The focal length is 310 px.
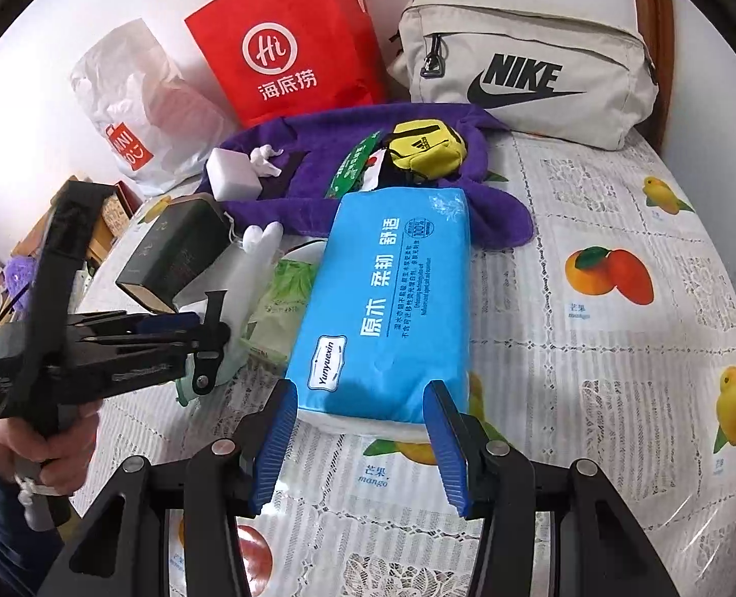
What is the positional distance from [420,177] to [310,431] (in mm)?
227

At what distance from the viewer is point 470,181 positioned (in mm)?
222

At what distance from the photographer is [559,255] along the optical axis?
0.682ft

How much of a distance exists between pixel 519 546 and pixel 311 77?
18.70 inches

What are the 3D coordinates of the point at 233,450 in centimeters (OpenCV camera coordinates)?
(-3.4, 3.9, 6.8)

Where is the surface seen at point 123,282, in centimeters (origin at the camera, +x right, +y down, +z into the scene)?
(-23.9, -1.7, 23.8)

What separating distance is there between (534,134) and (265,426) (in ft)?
1.336

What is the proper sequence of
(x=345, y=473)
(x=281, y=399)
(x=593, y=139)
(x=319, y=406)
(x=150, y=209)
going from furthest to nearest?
(x=150, y=209) → (x=593, y=139) → (x=345, y=473) → (x=319, y=406) → (x=281, y=399)

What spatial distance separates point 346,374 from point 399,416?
0.101 ft

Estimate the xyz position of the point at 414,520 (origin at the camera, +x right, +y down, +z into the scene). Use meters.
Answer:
(0.026, 0.121, 0.138)

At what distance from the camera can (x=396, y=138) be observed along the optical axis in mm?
307

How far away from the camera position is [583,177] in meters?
0.251

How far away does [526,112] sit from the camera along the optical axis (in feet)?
0.940

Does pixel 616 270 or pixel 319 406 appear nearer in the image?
pixel 319 406

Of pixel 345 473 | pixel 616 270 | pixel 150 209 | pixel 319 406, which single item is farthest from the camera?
pixel 150 209

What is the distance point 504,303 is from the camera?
0.200m

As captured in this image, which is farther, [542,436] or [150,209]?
[150,209]

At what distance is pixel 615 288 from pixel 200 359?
309mm

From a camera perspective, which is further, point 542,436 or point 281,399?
point 542,436

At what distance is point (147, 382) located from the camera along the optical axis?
0.410ft

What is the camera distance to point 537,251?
8.46 inches

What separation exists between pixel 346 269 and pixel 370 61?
1.185ft

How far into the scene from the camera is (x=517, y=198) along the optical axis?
25.1 cm
